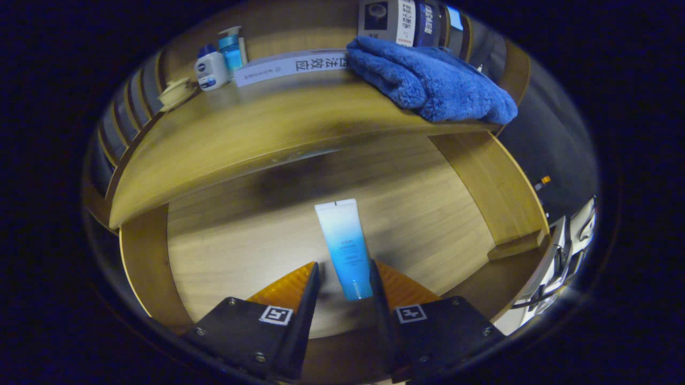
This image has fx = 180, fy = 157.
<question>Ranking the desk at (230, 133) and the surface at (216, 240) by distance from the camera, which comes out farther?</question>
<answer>The surface at (216, 240) sits farther back.</answer>
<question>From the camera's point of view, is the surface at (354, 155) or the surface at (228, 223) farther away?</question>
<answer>The surface at (354, 155), it's more distant.</answer>
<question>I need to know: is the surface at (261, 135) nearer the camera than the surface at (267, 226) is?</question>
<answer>yes</answer>
